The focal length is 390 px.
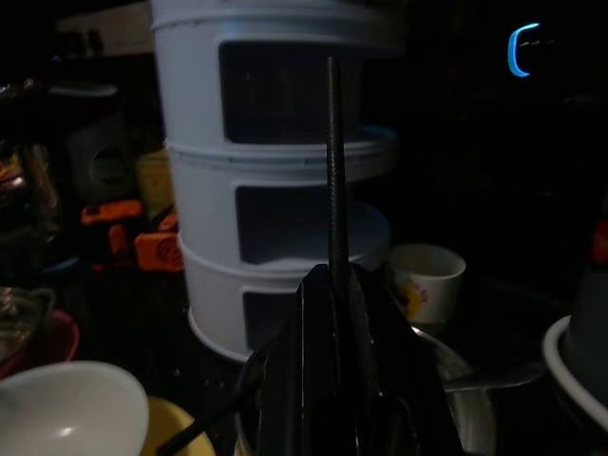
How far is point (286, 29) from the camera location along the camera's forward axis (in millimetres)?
283

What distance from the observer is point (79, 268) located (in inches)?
24.06

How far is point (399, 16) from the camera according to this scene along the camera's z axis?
336 millimetres

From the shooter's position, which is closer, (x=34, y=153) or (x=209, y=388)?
(x=209, y=388)

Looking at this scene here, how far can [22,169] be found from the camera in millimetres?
571

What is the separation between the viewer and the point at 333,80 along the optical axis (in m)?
0.120

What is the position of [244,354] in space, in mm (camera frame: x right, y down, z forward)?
(-62, 137, 400)

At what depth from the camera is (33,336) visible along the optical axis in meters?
0.381

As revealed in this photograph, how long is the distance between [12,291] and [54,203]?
0.218 metres

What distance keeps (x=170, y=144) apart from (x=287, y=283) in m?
0.171

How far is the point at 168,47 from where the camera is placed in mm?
321

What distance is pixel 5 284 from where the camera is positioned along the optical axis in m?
0.555

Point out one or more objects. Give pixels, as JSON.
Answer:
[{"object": "chopstick", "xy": [334, 161]}]

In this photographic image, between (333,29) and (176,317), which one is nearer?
(333,29)

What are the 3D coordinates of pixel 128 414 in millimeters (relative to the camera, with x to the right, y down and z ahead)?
(-132, 144, 286)

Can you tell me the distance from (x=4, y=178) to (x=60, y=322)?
448mm

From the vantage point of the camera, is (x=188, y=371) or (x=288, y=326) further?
(x=188, y=371)

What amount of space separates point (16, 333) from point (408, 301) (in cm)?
40.9
